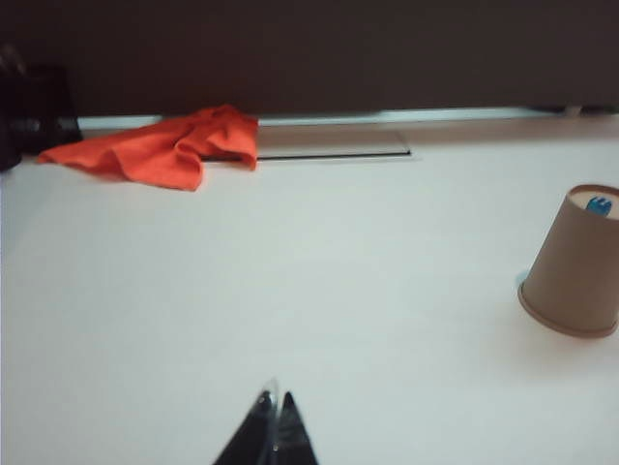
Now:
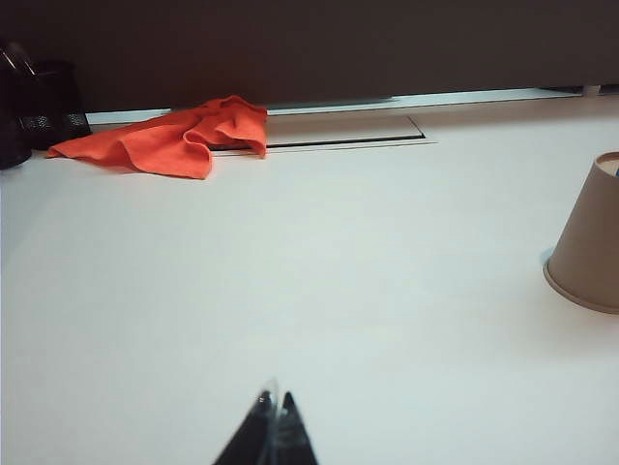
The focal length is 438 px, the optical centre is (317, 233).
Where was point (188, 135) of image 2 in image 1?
[179, 144]
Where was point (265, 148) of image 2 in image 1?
[256, 160]
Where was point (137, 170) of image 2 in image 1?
[128, 179]
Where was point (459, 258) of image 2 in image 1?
[440, 277]
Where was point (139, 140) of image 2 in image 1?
[131, 149]
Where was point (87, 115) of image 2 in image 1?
[79, 121]
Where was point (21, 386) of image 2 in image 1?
[15, 397]
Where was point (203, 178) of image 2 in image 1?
[194, 189]
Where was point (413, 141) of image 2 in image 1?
[399, 158]
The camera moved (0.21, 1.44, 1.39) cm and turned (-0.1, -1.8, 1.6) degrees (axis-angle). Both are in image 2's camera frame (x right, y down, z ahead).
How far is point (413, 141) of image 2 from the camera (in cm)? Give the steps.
Match in image 1: (399, 158)
Lens distortion: small
Corrected for the turn = (399, 158) rotated by (0.1, 1.8, -1.6) degrees = (411, 154)
Parallax in y = 154 - 141 = 13 px
Pixels from centre = 154 - 233 = -79 px
Depth = (focal length × move down - pixels from centre × move ahead) / parallax = (438 × 1.44 - (-79) × 1.39) / 13 = (630.72 - (-109.81)) / 13 = 740.53 / 13 = 57.0 cm
